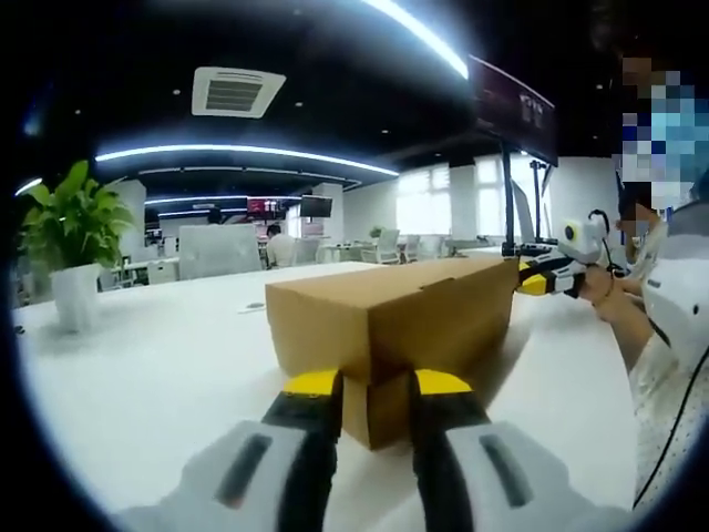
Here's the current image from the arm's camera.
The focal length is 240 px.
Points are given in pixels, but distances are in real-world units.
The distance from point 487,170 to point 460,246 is 6 ft.
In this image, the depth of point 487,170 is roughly 14 ft.
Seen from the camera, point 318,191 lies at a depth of 19 ft.
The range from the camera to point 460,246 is 15 ft.
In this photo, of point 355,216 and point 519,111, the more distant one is point 355,216.
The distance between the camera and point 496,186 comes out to 13 ft.
